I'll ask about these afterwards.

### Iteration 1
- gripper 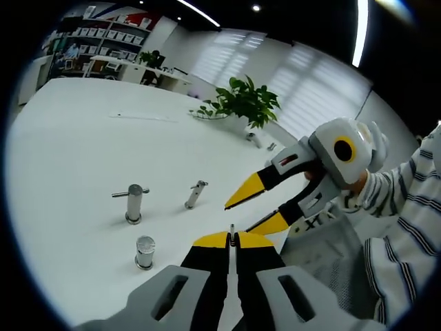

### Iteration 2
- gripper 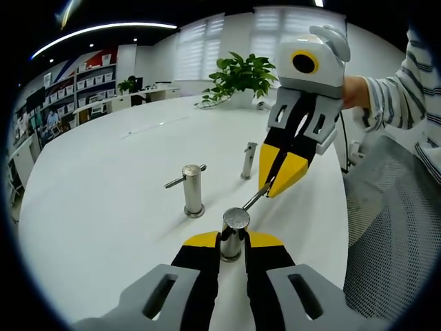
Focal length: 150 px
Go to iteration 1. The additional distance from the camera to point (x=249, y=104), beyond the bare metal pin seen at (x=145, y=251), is 662 millimetres.
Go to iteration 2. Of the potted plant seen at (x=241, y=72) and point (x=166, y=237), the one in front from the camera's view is point (x=166, y=237).
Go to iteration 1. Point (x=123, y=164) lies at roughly 238 millimetres from the camera.
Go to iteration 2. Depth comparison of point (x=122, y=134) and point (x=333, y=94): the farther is point (x=122, y=134).
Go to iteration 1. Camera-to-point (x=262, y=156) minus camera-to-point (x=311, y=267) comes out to 616 millimetres.
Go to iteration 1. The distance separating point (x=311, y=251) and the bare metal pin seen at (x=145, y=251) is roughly 314 millimetres.
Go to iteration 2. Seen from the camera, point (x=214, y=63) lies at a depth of 2520 millimetres.
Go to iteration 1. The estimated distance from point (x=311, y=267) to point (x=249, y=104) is 791 millimetres.
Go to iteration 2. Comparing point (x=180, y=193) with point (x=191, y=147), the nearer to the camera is point (x=180, y=193).
